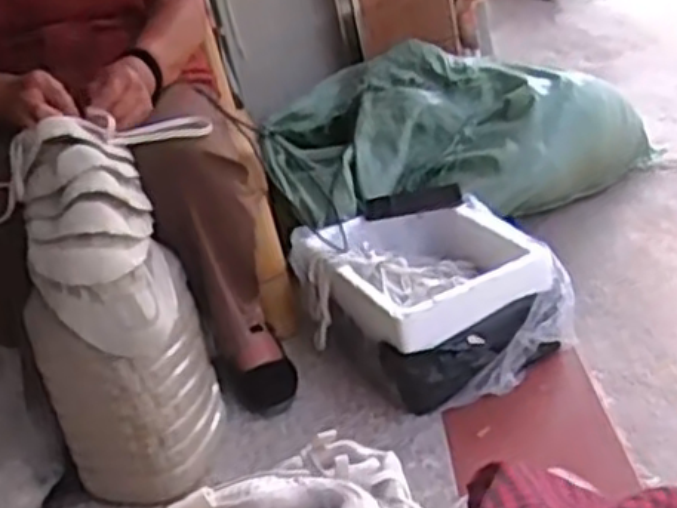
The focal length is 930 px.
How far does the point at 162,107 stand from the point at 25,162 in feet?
0.755

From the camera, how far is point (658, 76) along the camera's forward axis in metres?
2.344

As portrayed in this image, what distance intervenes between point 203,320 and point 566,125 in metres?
0.732

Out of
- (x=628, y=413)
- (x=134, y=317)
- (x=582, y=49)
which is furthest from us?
(x=582, y=49)

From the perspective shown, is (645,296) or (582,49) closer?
(645,296)

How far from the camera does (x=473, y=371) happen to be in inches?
49.81

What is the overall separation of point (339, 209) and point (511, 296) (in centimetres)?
41.0

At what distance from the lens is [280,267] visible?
1.486 metres

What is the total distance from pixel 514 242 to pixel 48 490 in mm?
716

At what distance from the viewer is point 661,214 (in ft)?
5.512

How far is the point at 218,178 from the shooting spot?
1169 mm

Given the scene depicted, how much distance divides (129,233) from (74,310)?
11.4cm

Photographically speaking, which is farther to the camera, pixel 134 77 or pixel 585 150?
pixel 585 150

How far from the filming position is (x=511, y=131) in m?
1.583

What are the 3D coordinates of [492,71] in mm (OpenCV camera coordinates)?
(281, -332, 1672)

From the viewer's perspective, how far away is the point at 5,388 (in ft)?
4.022

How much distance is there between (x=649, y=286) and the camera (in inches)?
58.84

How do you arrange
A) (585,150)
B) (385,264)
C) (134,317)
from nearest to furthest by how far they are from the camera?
(134,317) → (385,264) → (585,150)

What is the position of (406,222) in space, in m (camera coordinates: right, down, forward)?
(0.115, -0.053, 1.561)

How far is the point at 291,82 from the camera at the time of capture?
2.068 meters

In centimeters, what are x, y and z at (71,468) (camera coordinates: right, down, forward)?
(-35.3, 28.4, 125.1)

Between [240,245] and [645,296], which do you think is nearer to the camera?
[240,245]

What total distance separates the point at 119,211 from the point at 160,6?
422 mm
